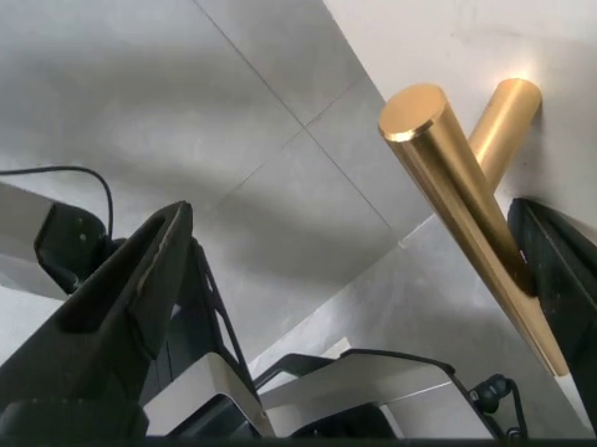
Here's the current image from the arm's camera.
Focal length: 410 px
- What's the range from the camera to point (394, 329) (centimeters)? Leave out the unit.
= 83.7
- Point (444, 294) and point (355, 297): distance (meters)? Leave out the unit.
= 0.214
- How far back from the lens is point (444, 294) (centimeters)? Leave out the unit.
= 80.0
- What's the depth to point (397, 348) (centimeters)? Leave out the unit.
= 81.3
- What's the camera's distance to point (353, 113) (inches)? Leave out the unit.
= 26.8
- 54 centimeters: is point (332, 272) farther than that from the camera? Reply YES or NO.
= YES
